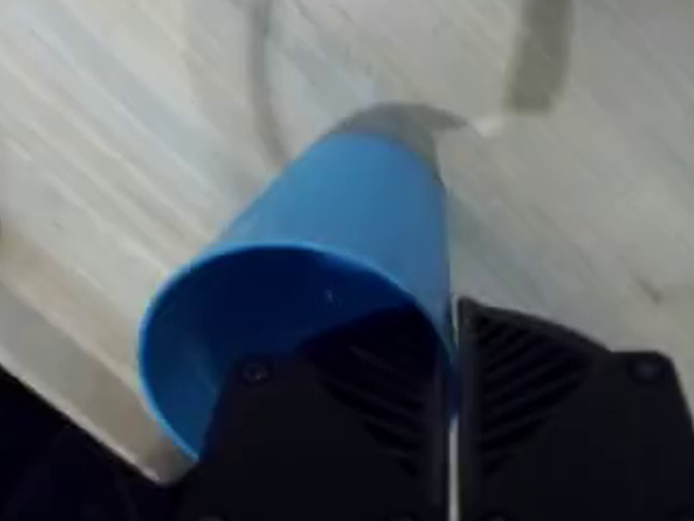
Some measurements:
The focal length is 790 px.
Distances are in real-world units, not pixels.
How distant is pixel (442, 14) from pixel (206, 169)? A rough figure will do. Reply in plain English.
4 inches
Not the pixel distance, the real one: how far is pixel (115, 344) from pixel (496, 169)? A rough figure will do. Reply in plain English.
I'd say 7 inches.
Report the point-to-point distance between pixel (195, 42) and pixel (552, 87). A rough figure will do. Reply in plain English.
About 5 inches, straight-line.
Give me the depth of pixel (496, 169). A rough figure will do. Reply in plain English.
10 inches.
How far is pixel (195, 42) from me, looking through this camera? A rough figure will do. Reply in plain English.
It's 10 inches away.
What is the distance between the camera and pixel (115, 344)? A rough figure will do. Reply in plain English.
Somewhere near 13 inches.
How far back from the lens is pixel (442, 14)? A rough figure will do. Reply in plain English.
Roughly 9 inches.
